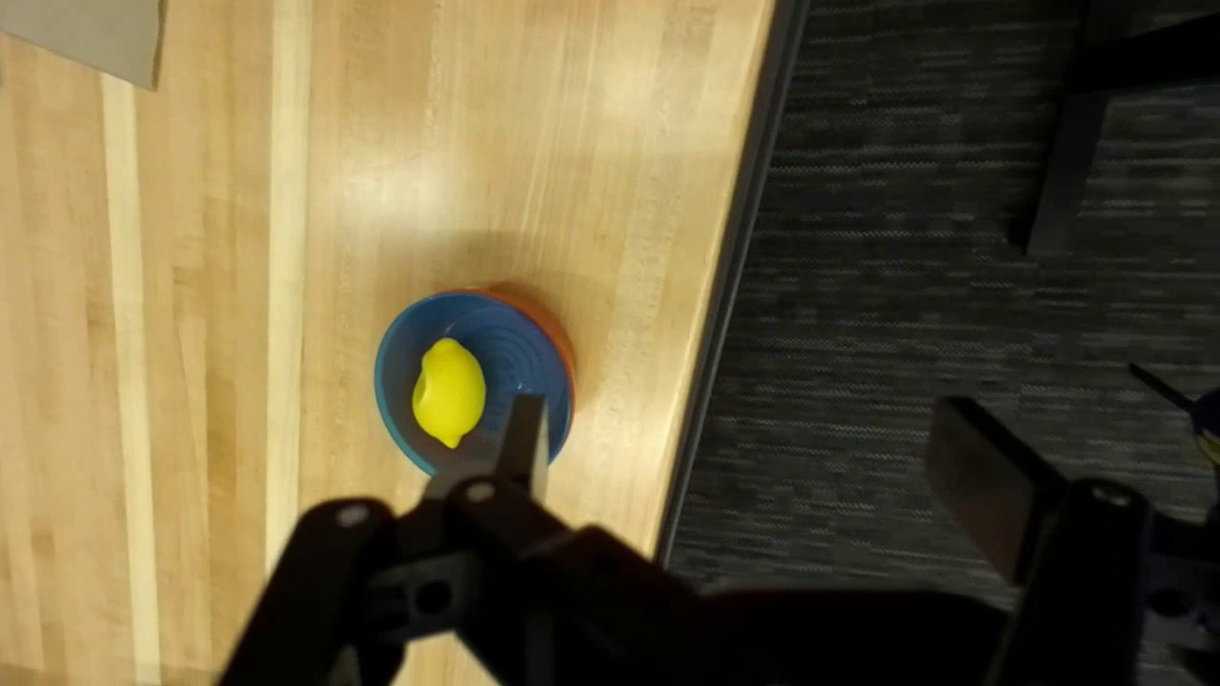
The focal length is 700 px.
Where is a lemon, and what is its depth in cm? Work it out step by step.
Pixel: (450, 393)
Edges: (436, 439), (463, 348)
Size in the image = √((463 − 436)² + (439 − 348)²) = 95 px
Physical size ≈ 5.6 cm
Depth = focal length × physical size ÷ size in the image = 700 × 5.6 ÷ 95 = 41.3 cm
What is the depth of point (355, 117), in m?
0.424
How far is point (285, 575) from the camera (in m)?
0.093
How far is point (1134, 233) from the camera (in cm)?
121.4
